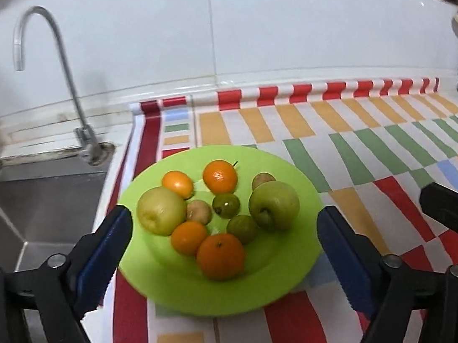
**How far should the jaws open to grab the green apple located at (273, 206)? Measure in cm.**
4.8cm

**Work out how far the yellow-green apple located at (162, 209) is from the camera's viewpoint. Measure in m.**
0.229m

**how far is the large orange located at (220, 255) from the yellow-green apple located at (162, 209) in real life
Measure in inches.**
2.8in

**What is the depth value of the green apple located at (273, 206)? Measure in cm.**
22.5cm

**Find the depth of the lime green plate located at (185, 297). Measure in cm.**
18.1cm

